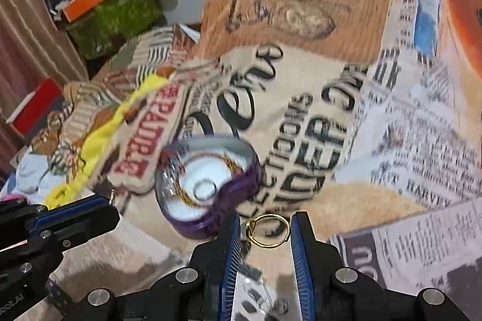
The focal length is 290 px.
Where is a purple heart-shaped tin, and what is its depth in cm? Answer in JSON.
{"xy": [209, 178], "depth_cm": 26.3}
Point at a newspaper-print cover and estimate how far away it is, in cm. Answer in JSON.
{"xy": [409, 169], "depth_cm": 22.6}
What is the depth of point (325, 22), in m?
0.50
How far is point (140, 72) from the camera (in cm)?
93.5
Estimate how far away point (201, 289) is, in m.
0.07
